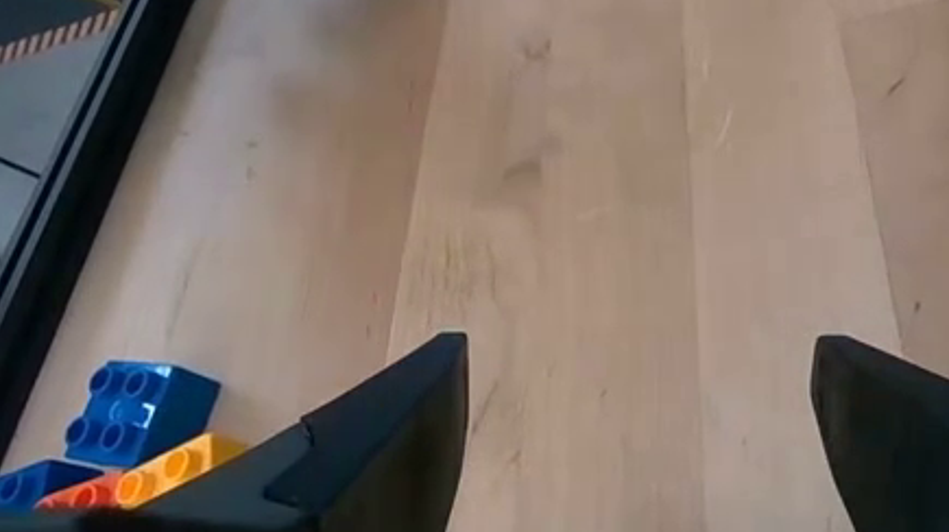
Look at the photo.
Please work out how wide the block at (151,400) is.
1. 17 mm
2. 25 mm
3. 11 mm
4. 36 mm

4. 36 mm

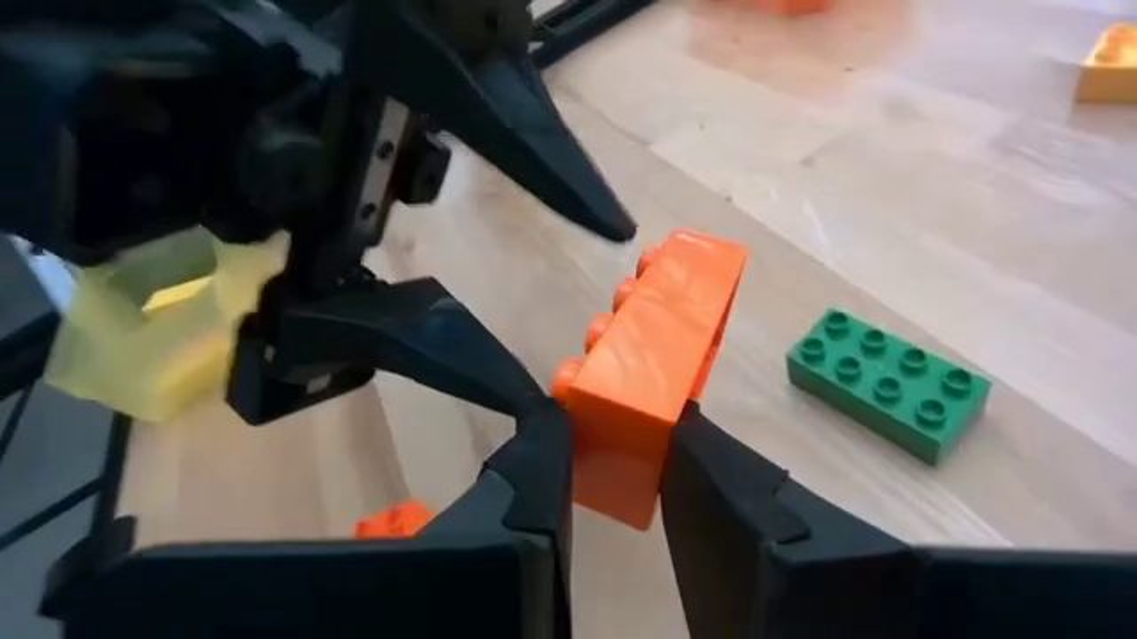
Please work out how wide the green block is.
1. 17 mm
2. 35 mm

2. 35 mm

